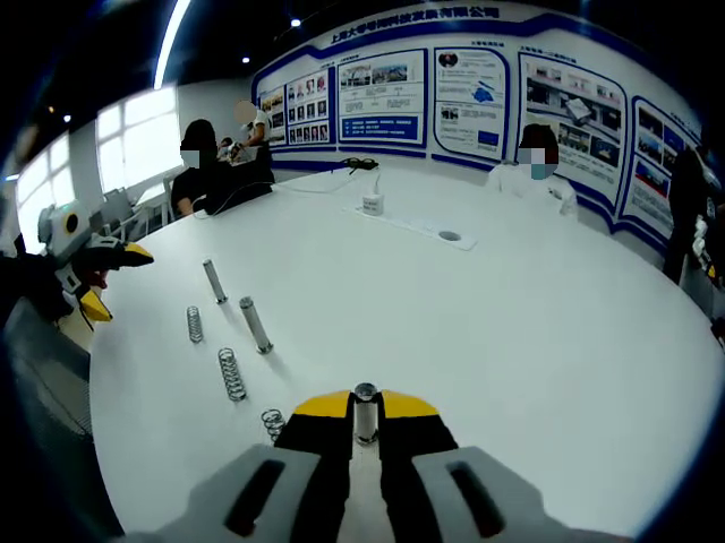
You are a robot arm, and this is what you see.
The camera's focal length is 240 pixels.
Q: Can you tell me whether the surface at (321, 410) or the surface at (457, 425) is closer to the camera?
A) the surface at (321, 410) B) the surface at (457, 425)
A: A) the surface at (321, 410)
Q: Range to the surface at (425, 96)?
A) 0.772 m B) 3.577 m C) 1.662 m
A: C) 1.662 m
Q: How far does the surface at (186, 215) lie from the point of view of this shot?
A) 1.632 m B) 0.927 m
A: B) 0.927 m
